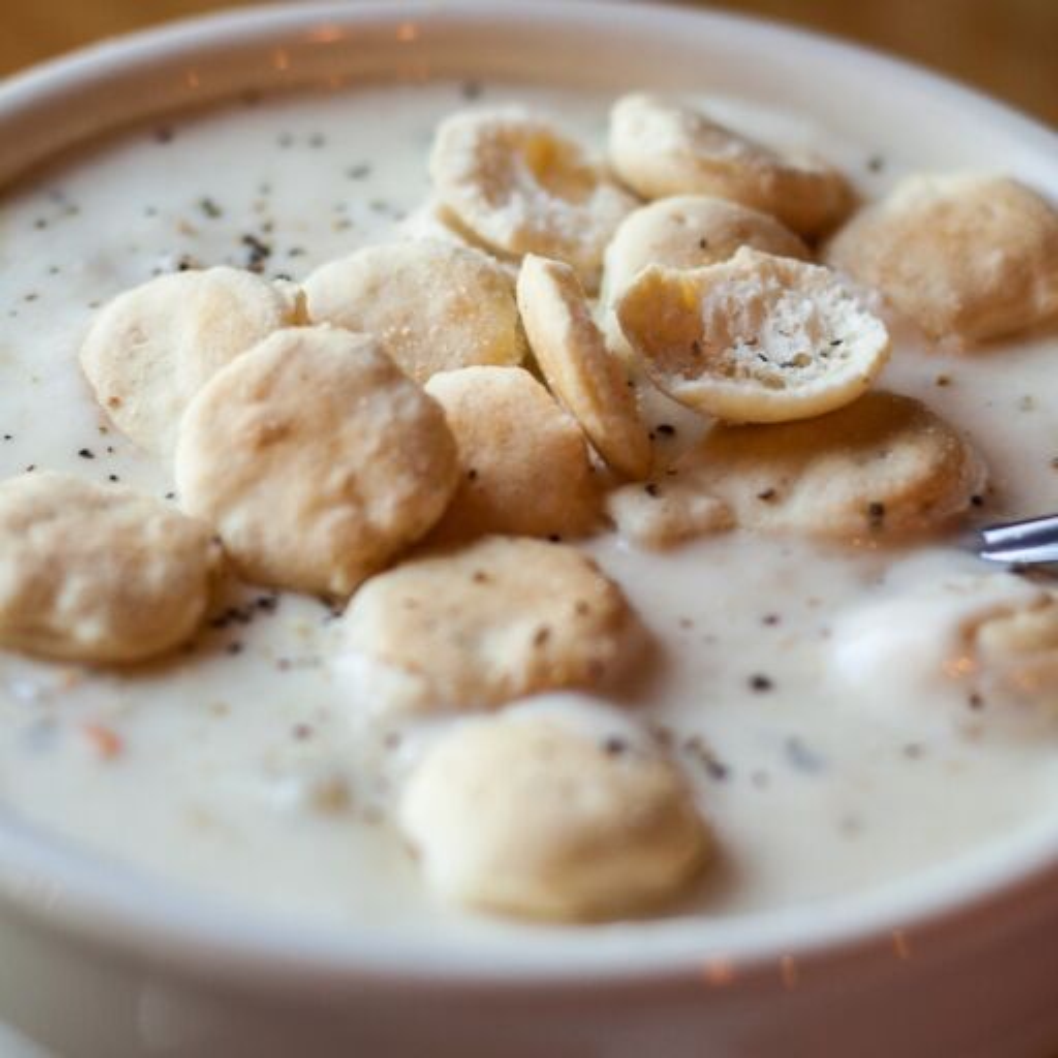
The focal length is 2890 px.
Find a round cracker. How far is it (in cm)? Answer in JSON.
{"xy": [839, 470], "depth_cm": 21.6}
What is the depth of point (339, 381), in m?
0.208
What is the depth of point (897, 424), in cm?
22.0
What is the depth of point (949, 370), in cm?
23.5
